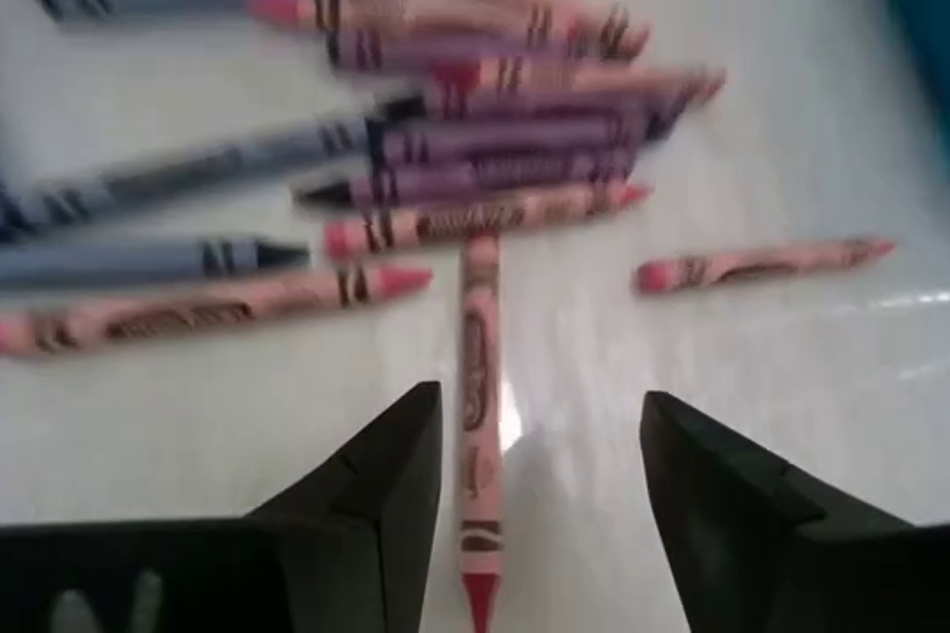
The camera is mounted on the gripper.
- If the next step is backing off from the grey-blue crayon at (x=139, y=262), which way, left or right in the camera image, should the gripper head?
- Right.
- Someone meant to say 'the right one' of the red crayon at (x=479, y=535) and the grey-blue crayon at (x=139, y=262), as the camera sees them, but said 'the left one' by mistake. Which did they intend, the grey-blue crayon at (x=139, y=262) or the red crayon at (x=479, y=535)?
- The red crayon.
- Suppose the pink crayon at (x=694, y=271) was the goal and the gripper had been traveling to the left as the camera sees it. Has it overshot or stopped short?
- Overshot.
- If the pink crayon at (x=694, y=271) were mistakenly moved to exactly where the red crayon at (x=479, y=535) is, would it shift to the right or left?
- Left.
